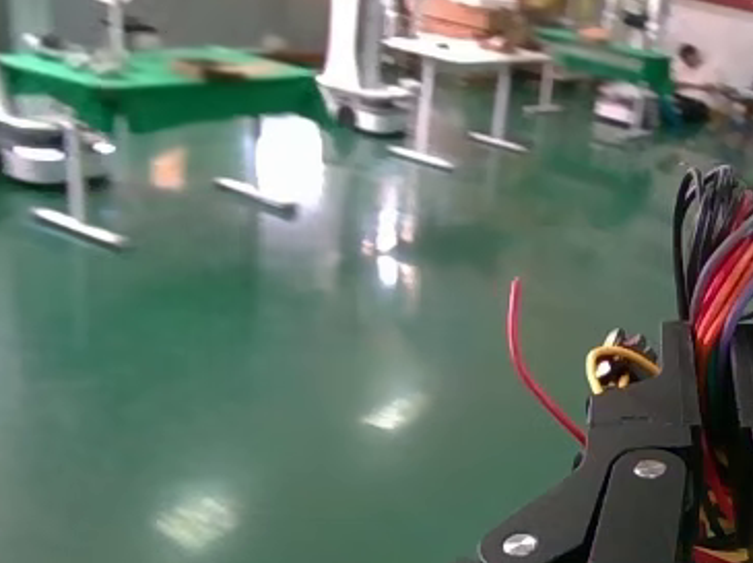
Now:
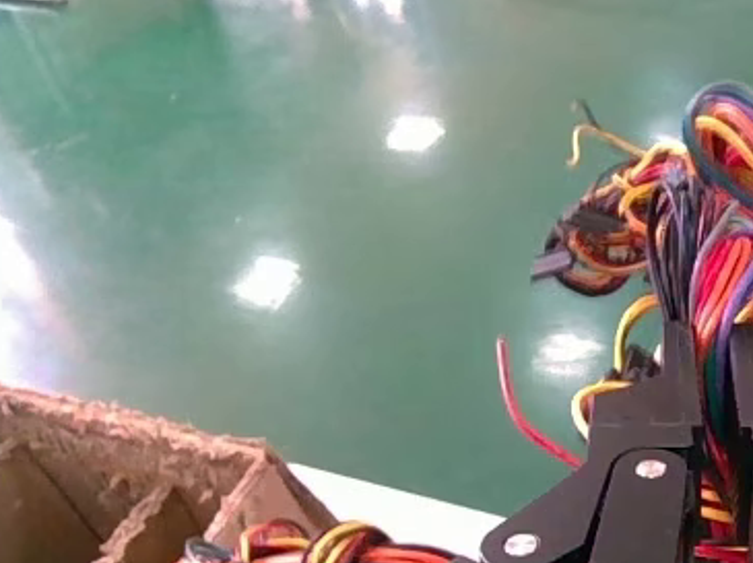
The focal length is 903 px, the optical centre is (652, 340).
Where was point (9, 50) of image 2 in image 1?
[53, 268]
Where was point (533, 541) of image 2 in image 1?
on the gripper
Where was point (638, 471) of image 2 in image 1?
on the gripper
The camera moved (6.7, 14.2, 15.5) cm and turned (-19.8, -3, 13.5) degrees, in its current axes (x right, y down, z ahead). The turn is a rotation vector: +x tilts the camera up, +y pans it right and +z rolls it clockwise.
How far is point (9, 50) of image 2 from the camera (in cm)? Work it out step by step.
In image 1: (53, 268)
Lens distortion: too large to triangulate
Estimated depth ≈ 298.3 cm
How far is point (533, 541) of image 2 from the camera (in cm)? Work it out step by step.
In image 1: it moves with the camera, so can't triangulate
Estimated depth ≈ 10.3 cm
